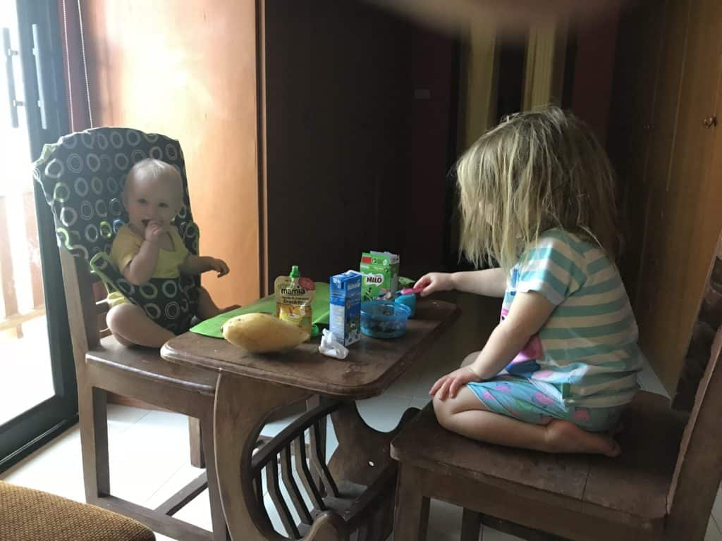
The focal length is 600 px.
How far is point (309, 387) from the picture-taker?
98 cm

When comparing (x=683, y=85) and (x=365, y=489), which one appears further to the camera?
(x=683, y=85)

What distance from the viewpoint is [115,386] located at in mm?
1461

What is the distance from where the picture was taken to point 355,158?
3.08 m

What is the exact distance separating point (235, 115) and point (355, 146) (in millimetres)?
1090

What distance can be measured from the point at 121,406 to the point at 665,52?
2.96 m

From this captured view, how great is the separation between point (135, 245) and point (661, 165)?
249 centimetres

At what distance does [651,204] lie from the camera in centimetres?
301

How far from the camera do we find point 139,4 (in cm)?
203

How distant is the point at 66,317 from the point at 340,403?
110 cm

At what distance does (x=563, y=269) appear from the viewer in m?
1.04

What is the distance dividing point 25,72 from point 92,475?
1295 mm

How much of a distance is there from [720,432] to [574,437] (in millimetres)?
239

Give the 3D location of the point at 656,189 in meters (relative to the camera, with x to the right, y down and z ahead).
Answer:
(1.45, -0.40, 2.93)

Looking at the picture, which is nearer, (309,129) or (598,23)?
(309,129)

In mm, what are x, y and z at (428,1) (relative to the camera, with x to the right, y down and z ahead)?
(472, -1891, 4188)

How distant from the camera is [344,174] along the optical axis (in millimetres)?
2896

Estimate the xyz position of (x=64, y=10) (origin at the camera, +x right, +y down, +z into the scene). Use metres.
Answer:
(-1.00, -0.88, 2.02)

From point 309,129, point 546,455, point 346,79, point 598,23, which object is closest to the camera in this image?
point 546,455

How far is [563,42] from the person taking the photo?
4.21m

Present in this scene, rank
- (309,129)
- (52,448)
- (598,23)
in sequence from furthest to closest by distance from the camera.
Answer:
(598,23), (309,129), (52,448)

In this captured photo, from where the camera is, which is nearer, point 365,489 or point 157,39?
point 365,489

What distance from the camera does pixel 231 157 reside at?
2.07 meters
